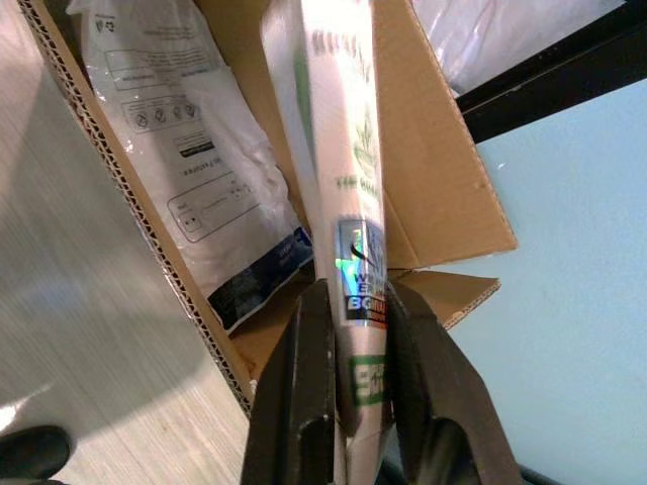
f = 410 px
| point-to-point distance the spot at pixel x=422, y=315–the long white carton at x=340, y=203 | 2.8cm |
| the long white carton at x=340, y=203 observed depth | 8.4cm |
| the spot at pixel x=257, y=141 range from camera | 46.6cm |
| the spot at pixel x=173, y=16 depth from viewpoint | 41.3cm |
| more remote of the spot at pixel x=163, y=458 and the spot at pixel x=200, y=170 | the spot at pixel x=163, y=458 |
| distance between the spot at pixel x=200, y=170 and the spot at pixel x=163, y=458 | 41.6cm |
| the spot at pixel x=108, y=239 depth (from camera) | 56.7cm |
